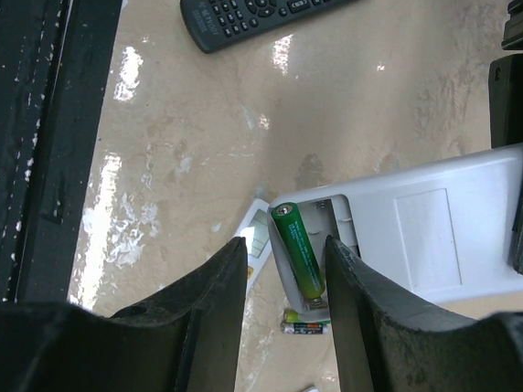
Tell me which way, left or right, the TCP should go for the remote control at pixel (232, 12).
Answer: Should be left.
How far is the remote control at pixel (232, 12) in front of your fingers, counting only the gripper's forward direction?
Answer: 0.222 m along the approach axis.
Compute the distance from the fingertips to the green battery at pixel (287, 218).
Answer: It's 0.020 m.
